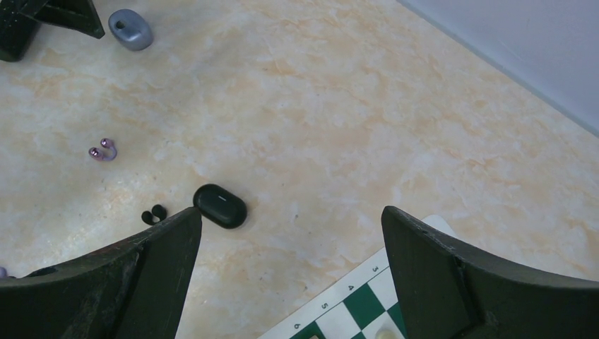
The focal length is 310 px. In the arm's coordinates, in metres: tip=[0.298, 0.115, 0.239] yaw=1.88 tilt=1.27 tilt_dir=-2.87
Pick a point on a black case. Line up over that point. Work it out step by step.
Black case: pixel (220, 205)
Spot straight below the gripper: (273, 263)
Error right in the picture ≈ -0.063 m
Error up in the picture ≈ 0.062 m
Picture right, in the arm's axes = (cos(yaw), sin(yaw)) = (cos(1.88), sin(1.88)) = (-0.304, 0.953)
Picture up, in the arm's axes = (-sin(yaw), cos(yaw)) = (-0.953, -0.304)
Move = error right × picture right + error up × picture up = -0.063 × (-0.304, 0.953) + 0.062 × (-0.953, -0.304) = (-0.040, -0.079) m
New position = tip + move = (0.298, 0.115) + (-0.040, -0.079) = (0.258, 0.036) m
Distance to move = √((-0.040)² + (-0.079)²) = 0.089 m
Lined up before the move (within 0.02 m)? 0.089 ≥ 0.02, so no
